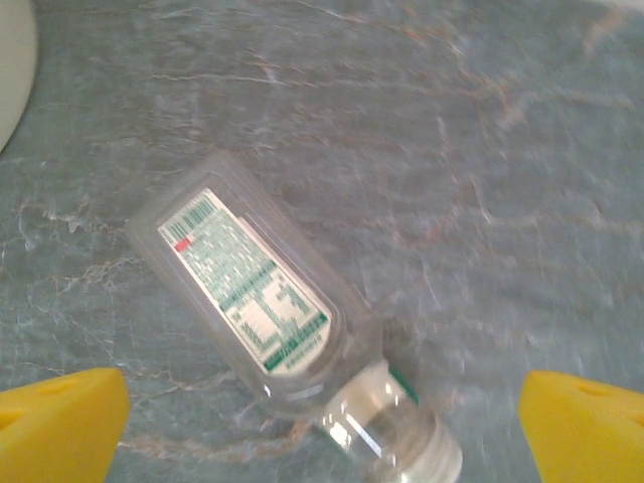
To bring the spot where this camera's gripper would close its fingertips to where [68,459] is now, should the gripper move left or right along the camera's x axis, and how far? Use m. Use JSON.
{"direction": "left", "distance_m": 0.048}

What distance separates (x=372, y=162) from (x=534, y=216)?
9.1 cm

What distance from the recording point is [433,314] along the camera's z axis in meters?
0.203

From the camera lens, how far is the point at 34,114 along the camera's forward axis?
0.226m

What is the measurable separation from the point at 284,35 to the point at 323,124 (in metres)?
0.060

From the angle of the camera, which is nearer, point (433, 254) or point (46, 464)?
point (46, 464)

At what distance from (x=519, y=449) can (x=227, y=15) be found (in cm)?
28.4

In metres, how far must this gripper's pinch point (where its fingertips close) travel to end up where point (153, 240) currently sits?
0.099

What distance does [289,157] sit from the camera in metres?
0.218

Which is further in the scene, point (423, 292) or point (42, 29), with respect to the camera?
point (42, 29)

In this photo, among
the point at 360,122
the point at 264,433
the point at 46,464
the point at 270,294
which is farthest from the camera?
the point at 360,122

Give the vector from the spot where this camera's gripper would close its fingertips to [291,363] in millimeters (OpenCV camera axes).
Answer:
(-11, 10, 51)

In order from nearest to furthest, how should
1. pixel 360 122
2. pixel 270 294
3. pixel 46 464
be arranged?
pixel 46 464
pixel 270 294
pixel 360 122

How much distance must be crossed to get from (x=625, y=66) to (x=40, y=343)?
0.354 m

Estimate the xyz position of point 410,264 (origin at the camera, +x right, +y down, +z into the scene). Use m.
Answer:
(0.049, 0.011, 0.207)

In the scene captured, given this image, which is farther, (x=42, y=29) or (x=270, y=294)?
(x=42, y=29)

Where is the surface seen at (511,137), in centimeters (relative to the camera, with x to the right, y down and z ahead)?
(10.7, -5.8, 21.7)

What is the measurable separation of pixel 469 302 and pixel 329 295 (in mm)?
91

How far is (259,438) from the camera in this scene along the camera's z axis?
0.195 m

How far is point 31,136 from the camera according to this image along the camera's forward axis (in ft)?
0.733

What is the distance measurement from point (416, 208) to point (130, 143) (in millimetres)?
163

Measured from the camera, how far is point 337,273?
0.207 meters

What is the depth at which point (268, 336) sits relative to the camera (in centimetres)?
14.6

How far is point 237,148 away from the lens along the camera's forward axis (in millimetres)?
219

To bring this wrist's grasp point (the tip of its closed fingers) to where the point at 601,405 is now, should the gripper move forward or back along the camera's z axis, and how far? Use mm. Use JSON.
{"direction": "back", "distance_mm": 21}

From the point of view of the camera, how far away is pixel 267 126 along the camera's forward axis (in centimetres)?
22.1

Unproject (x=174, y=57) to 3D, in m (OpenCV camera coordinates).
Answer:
(-0.083, -0.108, 0.229)
